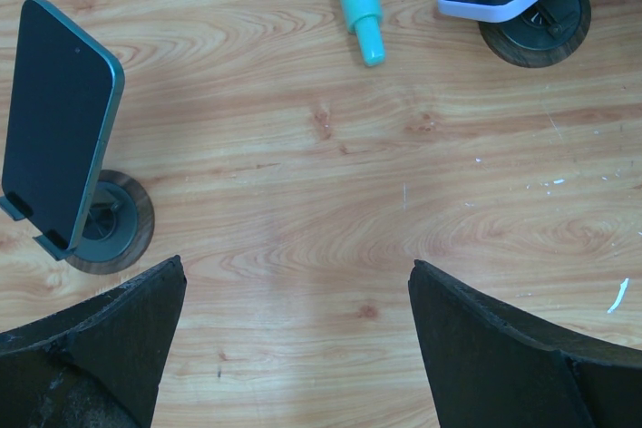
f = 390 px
Gripper's trailing side when heading for the teal phone at (59, 127), camera view: left or right? Right
Swiping the teal phone at (59, 127) away from the gripper: right or left, from the camera's view? Left
Which border of the frame, right or left, lies furthest from the round-based stand at (121, 237)? Right
